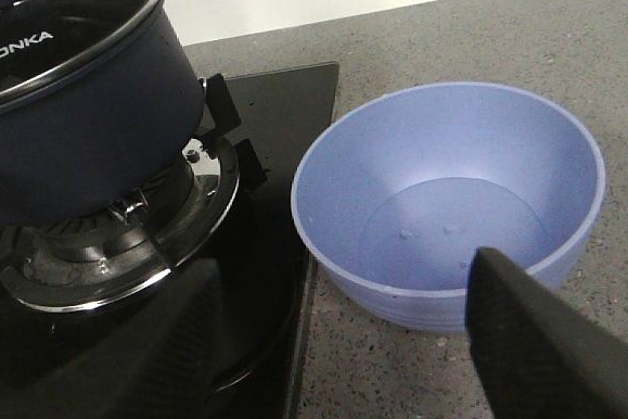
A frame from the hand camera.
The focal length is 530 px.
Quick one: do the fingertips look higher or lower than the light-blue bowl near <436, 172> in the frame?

lower

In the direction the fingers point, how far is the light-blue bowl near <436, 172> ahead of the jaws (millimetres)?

206 millimetres

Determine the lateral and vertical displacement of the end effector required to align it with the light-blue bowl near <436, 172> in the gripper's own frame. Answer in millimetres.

59 millimetres to the right / 60 millimetres down

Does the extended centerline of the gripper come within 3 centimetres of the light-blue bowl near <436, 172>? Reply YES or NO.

NO

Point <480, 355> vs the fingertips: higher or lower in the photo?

lower

